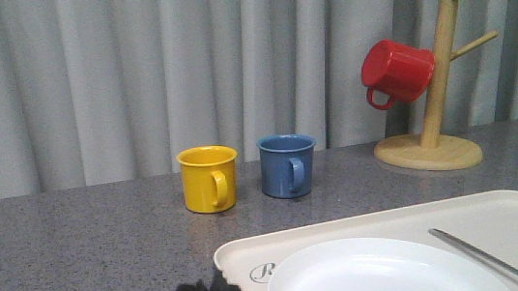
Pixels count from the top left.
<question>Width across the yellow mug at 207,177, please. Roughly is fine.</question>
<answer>7 centimeters</answer>
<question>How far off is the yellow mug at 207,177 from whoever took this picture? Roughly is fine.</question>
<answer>59 centimeters</answer>
